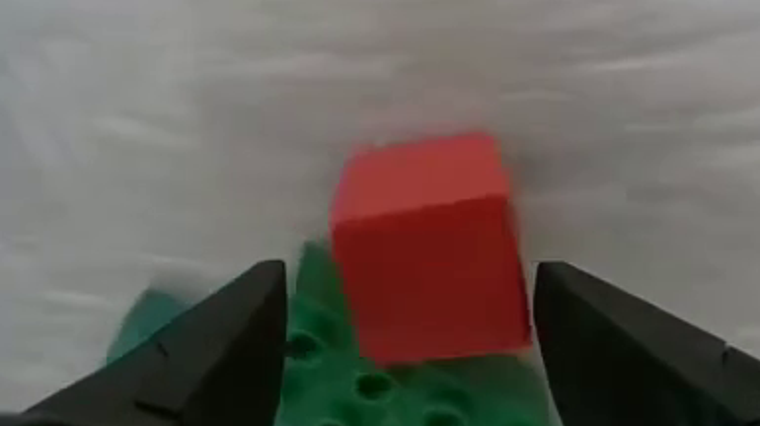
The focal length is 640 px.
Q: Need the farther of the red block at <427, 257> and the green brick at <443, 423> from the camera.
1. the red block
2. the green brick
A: 2. the green brick
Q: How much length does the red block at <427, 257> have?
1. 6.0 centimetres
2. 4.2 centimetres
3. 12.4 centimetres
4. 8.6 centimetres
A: 2. 4.2 centimetres
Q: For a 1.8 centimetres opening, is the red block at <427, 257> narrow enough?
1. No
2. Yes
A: 1. No
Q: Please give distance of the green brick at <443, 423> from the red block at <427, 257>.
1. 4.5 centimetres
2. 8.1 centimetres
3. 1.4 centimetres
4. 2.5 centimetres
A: 1. 4.5 centimetres
